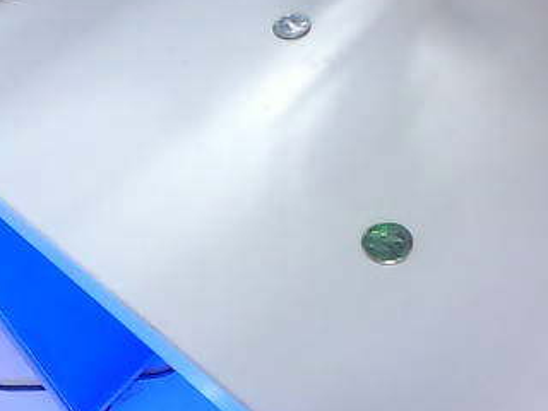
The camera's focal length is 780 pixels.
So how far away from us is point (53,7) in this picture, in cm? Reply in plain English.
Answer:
Measured from the camera, point (53,7) is 43.2 cm away.
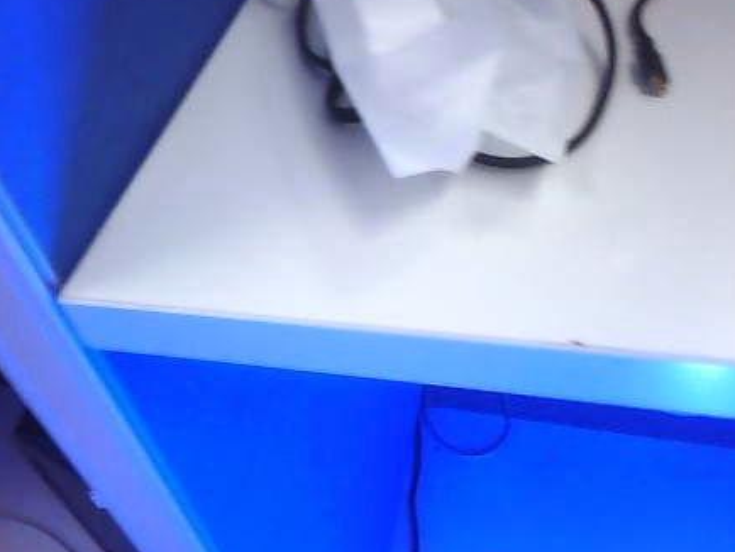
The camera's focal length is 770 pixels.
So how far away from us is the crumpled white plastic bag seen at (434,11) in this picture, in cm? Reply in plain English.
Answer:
Measured from the camera, the crumpled white plastic bag seen at (434,11) is 30.9 cm away.
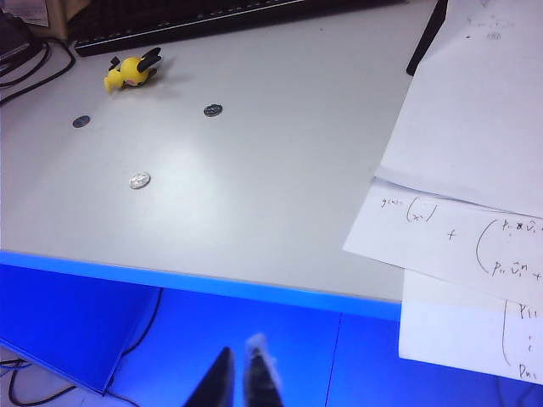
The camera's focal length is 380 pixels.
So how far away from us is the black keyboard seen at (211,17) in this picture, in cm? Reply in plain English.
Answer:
Measured from the camera, the black keyboard seen at (211,17) is 47.3 cm away.
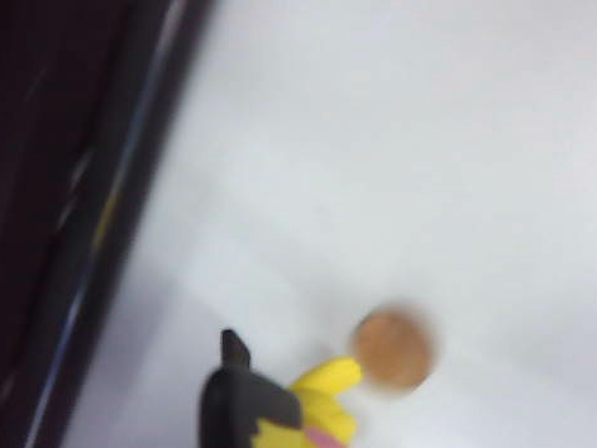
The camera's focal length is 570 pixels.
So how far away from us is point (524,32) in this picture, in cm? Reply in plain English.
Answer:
Measured from the camera, point (524,32) is 12.4 cm away.
